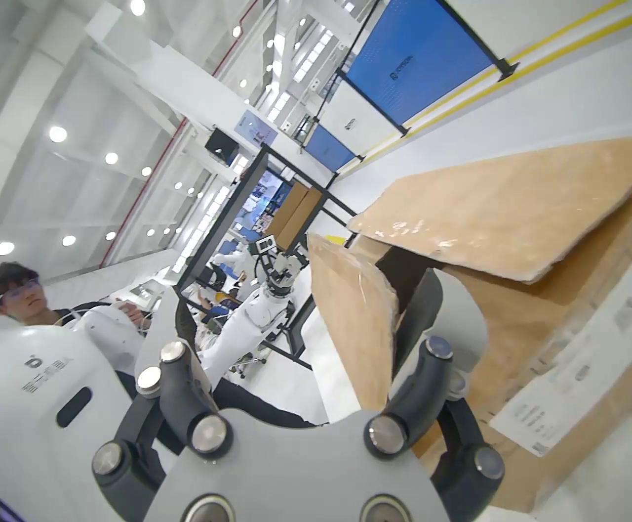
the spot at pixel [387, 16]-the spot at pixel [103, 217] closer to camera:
the spot at pixel [387, 16]
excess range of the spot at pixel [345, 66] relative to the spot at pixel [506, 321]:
9 feet
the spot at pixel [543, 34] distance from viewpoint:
4 feet
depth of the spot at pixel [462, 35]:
5 feet
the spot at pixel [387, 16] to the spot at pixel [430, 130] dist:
4 feet
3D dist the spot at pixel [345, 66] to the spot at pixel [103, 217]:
16 feet
